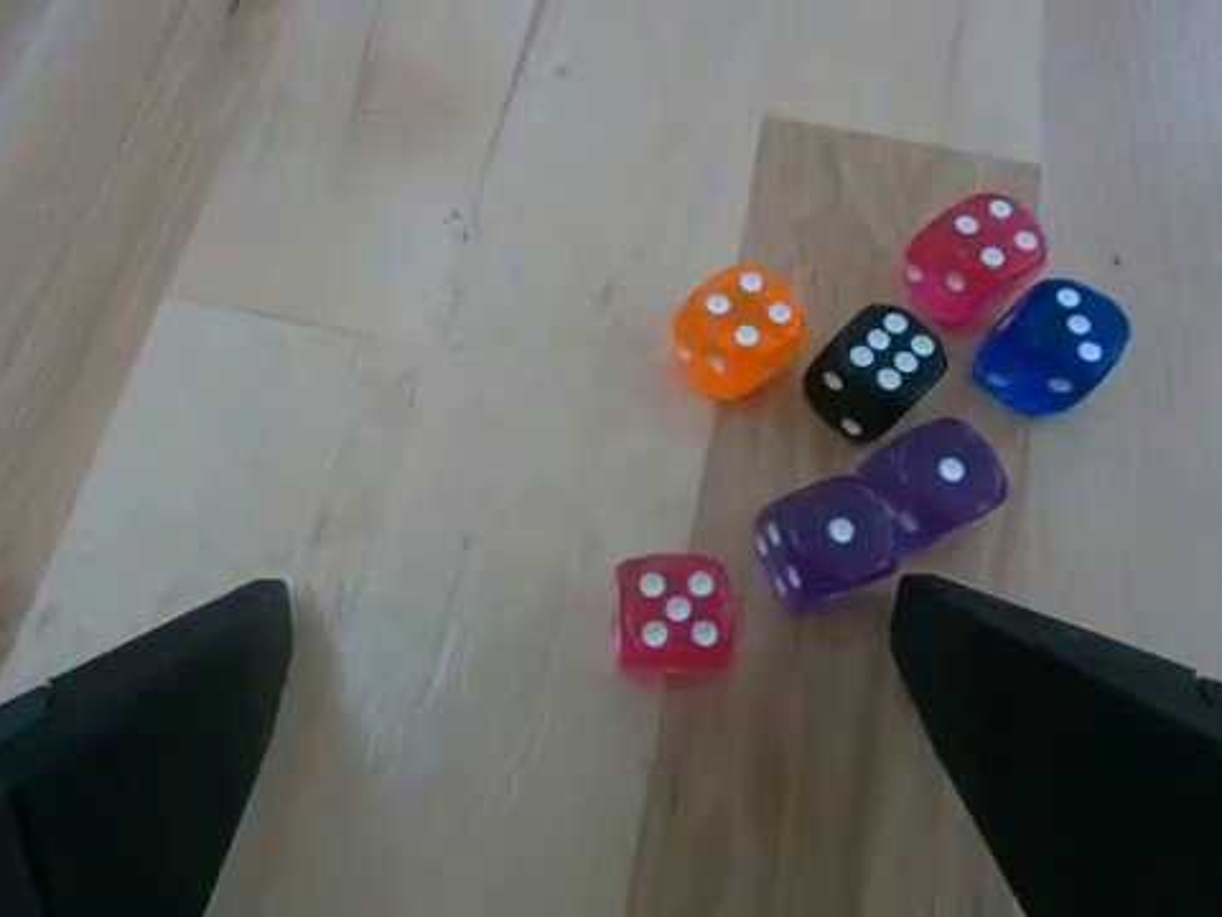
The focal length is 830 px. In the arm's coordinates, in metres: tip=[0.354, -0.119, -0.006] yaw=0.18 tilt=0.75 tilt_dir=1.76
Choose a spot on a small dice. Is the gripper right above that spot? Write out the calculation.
Small dice: pixel (1052, 347)
Where the gripper would land: (606, 610)
Error right in the image ≈ 0.061 m
Error up in the image ≈ 0.033 m
Image right, in the arm's axes = (cos(yaw), sin(yaw)) = (cos(0.18), sin(0.18)) = (0.984, 0.179)
Image up, in the arm's axes = (-sin(yaw), cos(yaw)) = (-0.179, 0.984)
Move = error right × image right + error up × image up = 0.061 × (0.984, 0.179) + 0.033 × (-0.179, 0.984) = (0.054, 0.043) m
Target = tip + move = (0.354, -0.119) + (0.054, 0.043) = (0.408, -0.076) m
Length of the move = √(0.054² + 0.043²) = 0.069 m
Lined up (within 0.02 m)? 0.069 ≥ 0.02, so no
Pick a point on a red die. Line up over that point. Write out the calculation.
Red die: pixel (973, 253)
Where the gripper would land: (606, 610)
Error right in the image ≈ 0.053 m
Error up in the image ≈ 0.047 m
Image right, in the arm's axes = (cos(yaw), sin(yaw)) = (cos(0.18), sin(0.18)) = (0.984, 0.179)
Image up, in the arm's axes = (-sin(yaw), cos(yaw)) = (-0.179, 0.984)
Move = error right × image right + error up × image up = 0.053 × (0.984, 0.179) + 0.047 × (-0.179, 0.984) = (0.044, 0.056) m
Target = tip + move = (0.354, -0.119) + (0.044, 0.056) = (0.398, -0.063) m
Length of the move = √(0.044² + 0.056²) = 0.071 m
Already lined up (within 0.02 m)? 0.071 ≥ 0.02, so no
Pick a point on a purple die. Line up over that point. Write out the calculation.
Purple die: pixel (935, 472)
Where the gripper would land: (606, 610)
Error right in the image ≈ 0.041 m
Error up in the image ≈ 0.014 m
Image right, in the arm's axes = (cos(yaw), sin(yaw)) = (cos(0.18), sin(0.18)) = (0.984, 0.179)
Image up, in the arm's axes = (-sin(yaw), cos(yaw)) = (-0.179, 0.984)
Move = error right × image right + error up × image up = 0.041 × (0.984, 0.179) + 0.014 × (-0.179, 0.984) = (0.038, 0.021) m
Target = tip + move = (0.354, -0.119) + (0.038, 0.021) = (0.392, -0.098) m
Length of the move = √(0.038² + 0.021²) = 0.043 m
Already lined up (within 0.02 m)? 0.043 ≥ 0.02, so no
